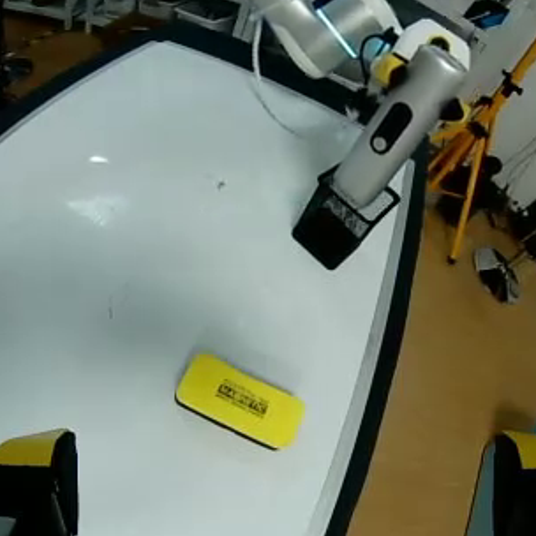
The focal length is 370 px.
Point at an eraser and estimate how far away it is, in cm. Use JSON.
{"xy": [238, 399], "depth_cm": 30.7}
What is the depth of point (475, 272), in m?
1.822
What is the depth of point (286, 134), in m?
0.571
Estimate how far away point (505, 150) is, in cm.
214.8
